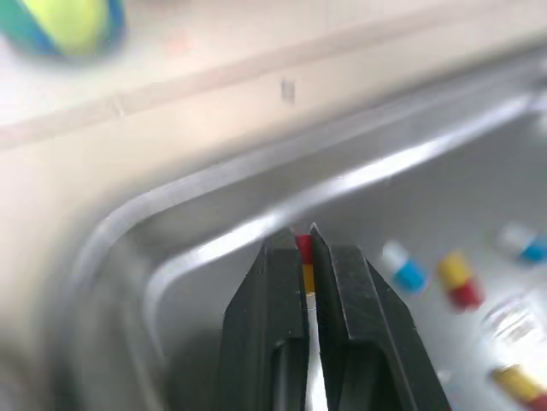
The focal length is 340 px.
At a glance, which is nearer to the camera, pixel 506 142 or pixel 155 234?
pixel 155 234

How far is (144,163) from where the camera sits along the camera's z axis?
0.16m

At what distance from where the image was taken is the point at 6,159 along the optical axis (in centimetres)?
15.4

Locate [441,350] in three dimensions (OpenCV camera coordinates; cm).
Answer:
(6.4, 5.5, 12.8)

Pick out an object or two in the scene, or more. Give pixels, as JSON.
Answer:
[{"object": "red-yellow capsule", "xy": [305, 261]}]

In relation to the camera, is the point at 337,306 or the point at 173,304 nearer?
the point at 337,306

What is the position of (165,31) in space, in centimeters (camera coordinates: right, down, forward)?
(-6.9, -11.0, 20.8)

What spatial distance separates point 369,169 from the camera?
0.17m

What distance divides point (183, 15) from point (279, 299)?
0.22 meters

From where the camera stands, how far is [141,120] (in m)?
0.17

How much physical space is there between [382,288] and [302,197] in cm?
8.8

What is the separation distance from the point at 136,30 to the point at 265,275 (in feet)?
0.66

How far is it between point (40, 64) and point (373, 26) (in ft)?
0.68

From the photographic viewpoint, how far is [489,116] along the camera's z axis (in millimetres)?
189

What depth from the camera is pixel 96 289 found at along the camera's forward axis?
110mm

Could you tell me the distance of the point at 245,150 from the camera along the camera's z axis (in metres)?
0.15

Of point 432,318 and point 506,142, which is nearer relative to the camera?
point 432,318

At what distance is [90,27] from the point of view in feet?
0.53
